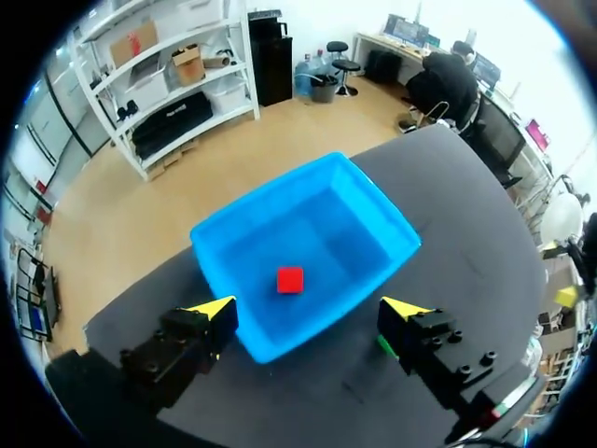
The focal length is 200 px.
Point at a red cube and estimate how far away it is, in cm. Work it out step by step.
Position in the image: (289, 275)
Endpoints: (290, 267), (290, 293)
Size in the image = 293 - 267 = 26 px
Actual size ≈ 3.1 cm
Distance = focal length · actual size / size in the image = 200 · 3.1 / 26 = 23.8 cm
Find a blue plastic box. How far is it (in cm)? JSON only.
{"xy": [322, 219], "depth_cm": 28.9}
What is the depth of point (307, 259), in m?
0.264
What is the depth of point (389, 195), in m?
0.318
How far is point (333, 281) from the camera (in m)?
0.253
